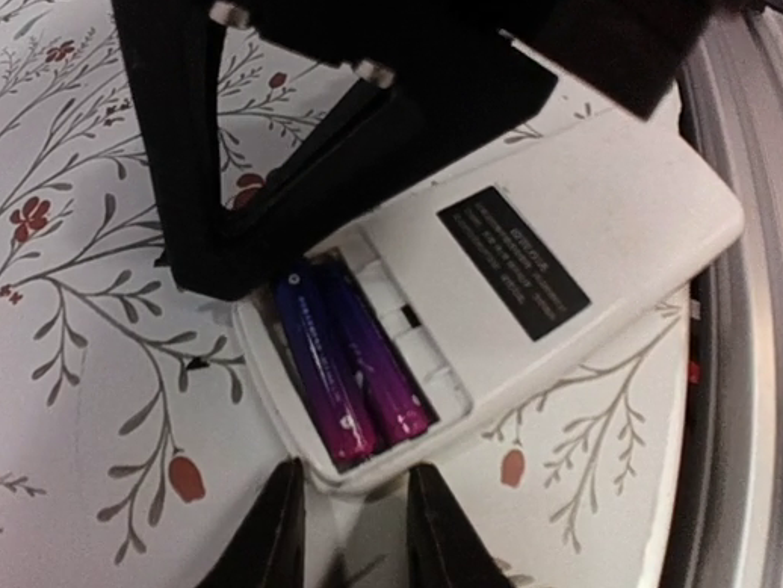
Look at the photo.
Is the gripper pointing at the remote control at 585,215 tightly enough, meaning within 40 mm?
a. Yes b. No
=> b
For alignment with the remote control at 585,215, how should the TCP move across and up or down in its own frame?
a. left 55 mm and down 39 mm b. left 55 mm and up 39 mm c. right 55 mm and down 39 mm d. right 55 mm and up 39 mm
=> d
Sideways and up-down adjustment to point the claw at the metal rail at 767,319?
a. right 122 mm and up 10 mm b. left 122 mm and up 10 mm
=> a
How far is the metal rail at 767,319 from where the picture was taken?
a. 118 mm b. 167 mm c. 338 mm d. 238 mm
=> a
